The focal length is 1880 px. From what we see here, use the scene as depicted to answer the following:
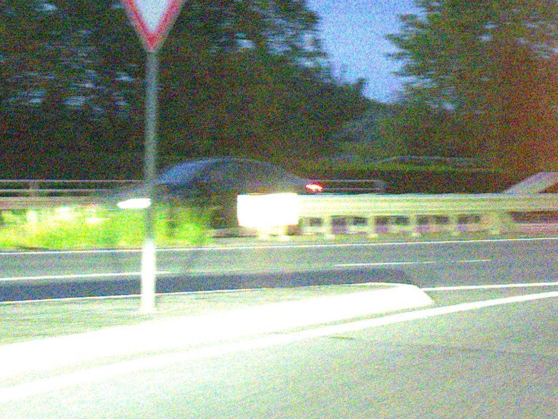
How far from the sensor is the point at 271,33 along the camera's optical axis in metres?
57.2

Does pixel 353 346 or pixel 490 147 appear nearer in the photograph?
pixel 353 346

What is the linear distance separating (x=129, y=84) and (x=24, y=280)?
1509 inches

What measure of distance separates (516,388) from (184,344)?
2.94 m

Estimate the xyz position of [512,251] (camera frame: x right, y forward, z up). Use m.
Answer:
(3.74, 30.10, -0.67)

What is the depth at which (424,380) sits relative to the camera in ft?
44.0

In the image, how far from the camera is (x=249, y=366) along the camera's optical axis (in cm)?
1391

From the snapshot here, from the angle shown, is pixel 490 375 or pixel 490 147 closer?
pixel 490 375

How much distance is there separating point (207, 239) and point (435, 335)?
12.8m

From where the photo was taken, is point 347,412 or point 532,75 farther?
point 532,75

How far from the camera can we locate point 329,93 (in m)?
64.8

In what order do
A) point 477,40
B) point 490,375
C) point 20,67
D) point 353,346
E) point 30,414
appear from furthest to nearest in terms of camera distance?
1. point 477,40
2. point 20,67
3. point 353,346
4. point 490,375
5. point 30,414

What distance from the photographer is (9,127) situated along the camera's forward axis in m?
54.1

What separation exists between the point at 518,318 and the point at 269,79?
37.6 meters

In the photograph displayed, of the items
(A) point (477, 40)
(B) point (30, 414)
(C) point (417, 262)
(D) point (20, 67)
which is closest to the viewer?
(B) point (30, 414)

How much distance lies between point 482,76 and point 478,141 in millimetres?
2732

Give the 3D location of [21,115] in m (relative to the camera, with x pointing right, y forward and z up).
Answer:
(-7.39, 53.53, 2.66)

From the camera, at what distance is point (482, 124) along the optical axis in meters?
79.4

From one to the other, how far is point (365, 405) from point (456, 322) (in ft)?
20.3

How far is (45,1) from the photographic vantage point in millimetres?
53113

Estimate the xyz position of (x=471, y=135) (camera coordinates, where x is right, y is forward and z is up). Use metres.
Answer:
(8.00, 78.27, 3.04)

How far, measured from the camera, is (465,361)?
14.8 meters

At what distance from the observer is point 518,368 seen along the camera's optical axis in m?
14.4
